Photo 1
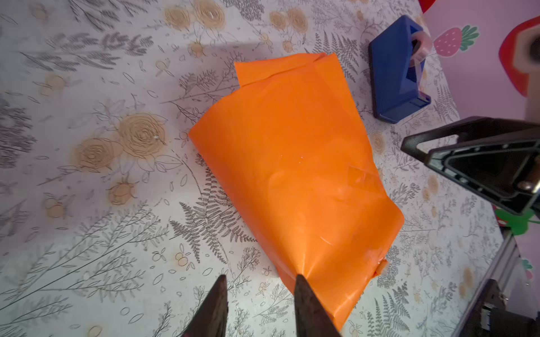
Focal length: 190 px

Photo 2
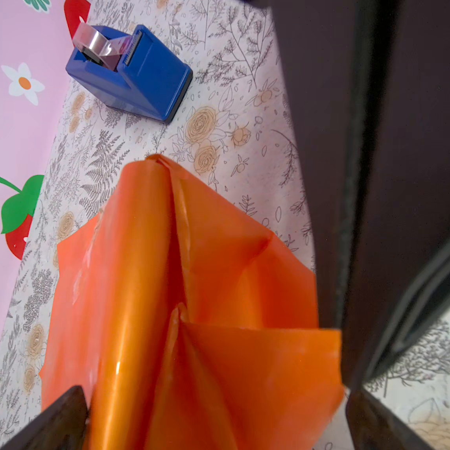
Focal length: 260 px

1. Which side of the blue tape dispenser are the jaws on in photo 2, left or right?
right
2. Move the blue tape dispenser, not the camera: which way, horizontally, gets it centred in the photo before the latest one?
left
